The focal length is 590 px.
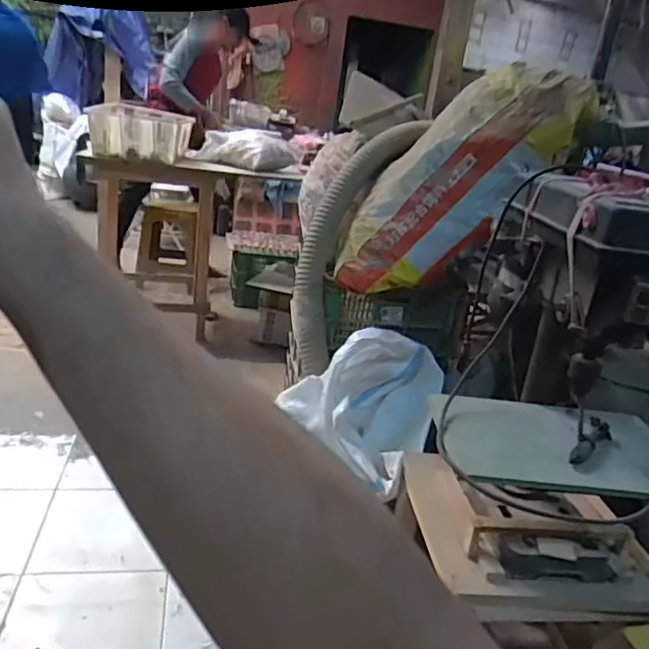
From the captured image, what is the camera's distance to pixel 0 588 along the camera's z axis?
123.1 cm

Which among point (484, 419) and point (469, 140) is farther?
point (469, 140)

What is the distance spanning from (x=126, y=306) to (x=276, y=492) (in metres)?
0.099

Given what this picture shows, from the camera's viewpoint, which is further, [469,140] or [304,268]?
[304,268]

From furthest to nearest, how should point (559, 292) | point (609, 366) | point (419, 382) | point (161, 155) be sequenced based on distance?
1. point (161, 155)
2. point (609, 366)
3. point (419, 382)
4. point (559, 292)

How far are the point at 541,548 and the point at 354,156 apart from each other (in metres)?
1.063

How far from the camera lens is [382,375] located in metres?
1.424

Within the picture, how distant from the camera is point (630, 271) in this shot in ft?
2.417

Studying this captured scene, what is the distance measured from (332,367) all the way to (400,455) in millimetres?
249

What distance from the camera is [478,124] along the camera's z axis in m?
1.312

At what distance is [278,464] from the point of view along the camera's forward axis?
216mm

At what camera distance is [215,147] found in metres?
2.635

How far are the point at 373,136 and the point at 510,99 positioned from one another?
1.345 feet

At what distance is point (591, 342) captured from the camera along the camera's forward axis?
2.672 feet

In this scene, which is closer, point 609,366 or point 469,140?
point 469,140

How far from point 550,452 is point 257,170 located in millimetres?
1927

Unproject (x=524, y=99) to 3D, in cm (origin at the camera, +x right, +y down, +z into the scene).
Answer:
(43.4, -48.9, 128.2)

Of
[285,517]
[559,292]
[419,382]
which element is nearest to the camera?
[285,517]

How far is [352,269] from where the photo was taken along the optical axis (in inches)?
57.53

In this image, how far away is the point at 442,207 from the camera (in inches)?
54.49

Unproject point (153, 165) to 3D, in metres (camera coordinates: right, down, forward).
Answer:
(-0.705, -0.657, 2.437)

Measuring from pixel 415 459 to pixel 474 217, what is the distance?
585 mm

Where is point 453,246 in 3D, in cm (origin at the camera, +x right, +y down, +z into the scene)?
(31.5, -19.1, 144.4)
